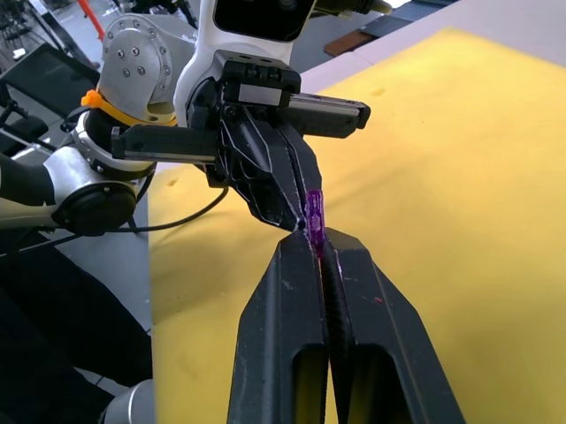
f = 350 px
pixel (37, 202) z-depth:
0.271 metres
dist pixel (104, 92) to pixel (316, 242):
0.218 metres
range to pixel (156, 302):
0.335 metres
